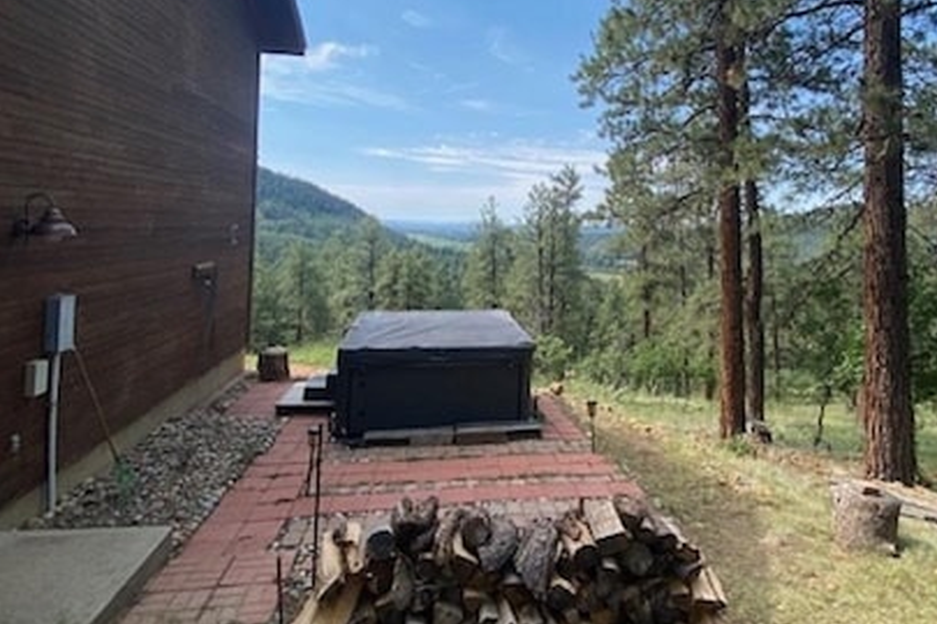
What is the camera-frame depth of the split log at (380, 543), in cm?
260.7
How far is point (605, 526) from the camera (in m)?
2.892
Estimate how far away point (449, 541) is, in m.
2.721
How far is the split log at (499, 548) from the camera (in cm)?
277.3
